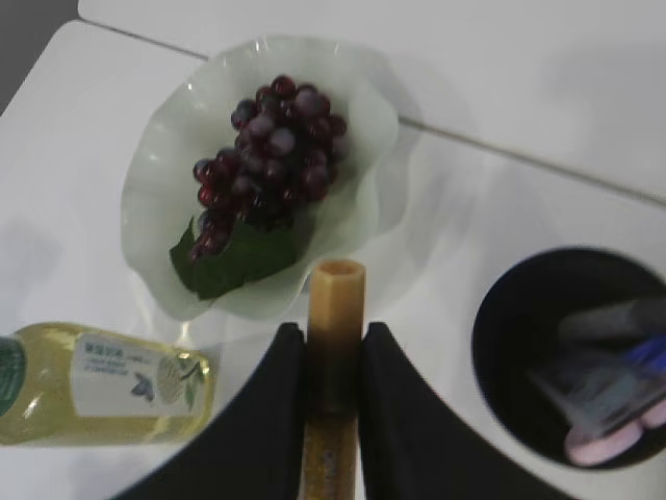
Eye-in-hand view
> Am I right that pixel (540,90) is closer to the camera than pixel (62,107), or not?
Yes
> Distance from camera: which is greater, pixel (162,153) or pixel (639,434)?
Pixel (162,153)
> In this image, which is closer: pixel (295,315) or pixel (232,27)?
Pixel (295,315)
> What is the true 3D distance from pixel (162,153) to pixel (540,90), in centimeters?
29.1 cm
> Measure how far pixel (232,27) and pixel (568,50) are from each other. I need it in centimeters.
30.5 cm
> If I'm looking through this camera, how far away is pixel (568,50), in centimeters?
35.6 cm
